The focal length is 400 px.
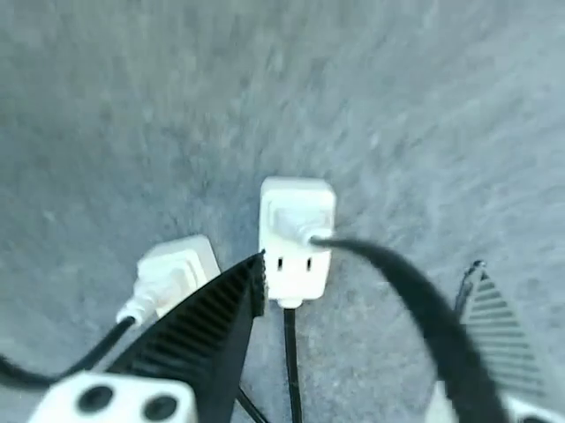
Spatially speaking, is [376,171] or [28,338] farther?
[28,338]

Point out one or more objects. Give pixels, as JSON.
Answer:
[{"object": "black cable", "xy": [414, 308]}]

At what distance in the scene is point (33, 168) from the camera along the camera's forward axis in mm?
198

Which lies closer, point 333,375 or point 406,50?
point 406,50

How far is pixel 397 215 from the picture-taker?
181 millimetres

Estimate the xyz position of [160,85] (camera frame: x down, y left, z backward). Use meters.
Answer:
(-0.057, 0.054, -0.178)

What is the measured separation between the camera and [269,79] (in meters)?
0.17

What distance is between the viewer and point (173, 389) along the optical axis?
0.08 metres

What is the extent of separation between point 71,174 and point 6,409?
0.16m

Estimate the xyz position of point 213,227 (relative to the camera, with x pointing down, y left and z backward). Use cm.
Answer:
(0.7, 3.4, -19.5)

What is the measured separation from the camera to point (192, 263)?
17.1cm

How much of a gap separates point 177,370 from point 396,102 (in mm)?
134

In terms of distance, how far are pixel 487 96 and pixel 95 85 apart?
0.555 ft

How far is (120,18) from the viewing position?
171mm

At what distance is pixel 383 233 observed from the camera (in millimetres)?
184

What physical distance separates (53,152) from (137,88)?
55 millimetres

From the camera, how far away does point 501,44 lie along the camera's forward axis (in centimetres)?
15.5
